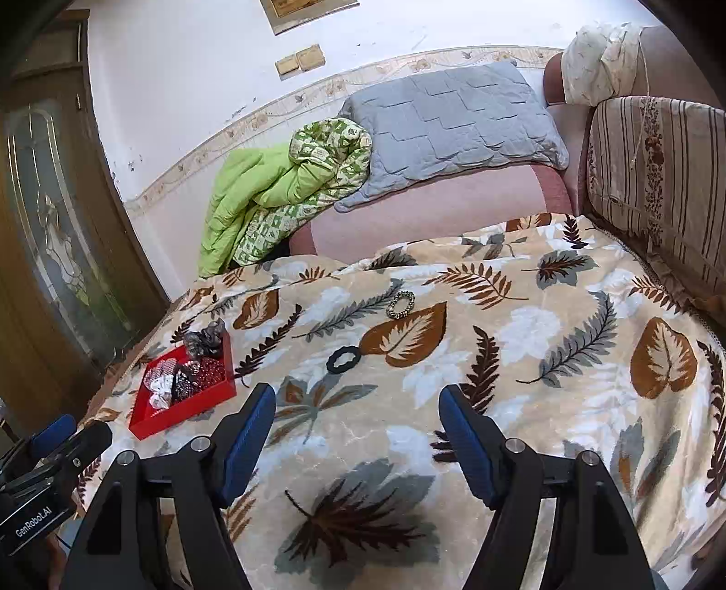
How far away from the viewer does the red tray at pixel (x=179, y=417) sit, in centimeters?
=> 37.2
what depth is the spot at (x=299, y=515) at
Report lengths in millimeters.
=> 202
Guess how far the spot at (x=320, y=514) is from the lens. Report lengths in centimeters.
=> 20.0
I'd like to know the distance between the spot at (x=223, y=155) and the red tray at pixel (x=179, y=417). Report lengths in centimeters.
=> 95.6
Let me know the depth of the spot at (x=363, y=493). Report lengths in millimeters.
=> 214
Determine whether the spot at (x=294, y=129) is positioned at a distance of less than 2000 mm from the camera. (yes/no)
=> Yes
